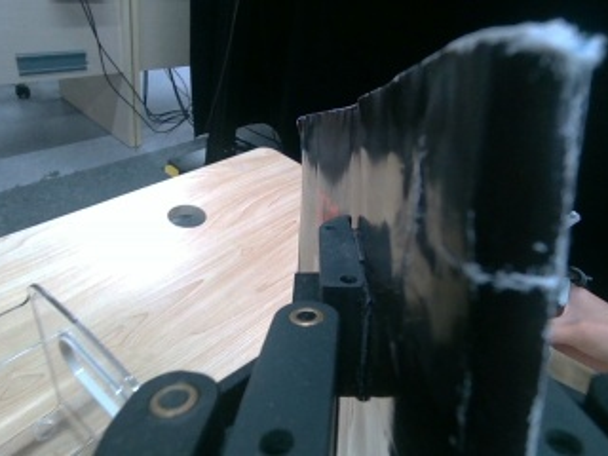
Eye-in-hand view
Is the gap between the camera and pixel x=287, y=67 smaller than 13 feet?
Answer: Yes.
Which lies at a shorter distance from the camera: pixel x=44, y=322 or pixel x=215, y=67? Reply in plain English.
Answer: Of pixel x=215, y=67 and pixel x=44, y=322, the one nearer the lens is pixel x=44, y=322.
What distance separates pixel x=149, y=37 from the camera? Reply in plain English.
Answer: From the lens, pixel x=149, y=37 is about 5.2 feet away.
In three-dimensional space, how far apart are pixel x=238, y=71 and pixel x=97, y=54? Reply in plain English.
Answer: Pixel x=238, y=71 and pixel x=97, y=54 sit about 1.6 feet from each other.
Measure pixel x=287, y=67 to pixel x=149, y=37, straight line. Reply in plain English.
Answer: Measured in 3D, the distance from pixel x=287, y=67 to pixel x=149, y=37 is 1.7 feet.
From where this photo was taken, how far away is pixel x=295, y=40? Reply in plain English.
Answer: Pixel x=295, y=40 has a depth from the camera of 5.1 feet.
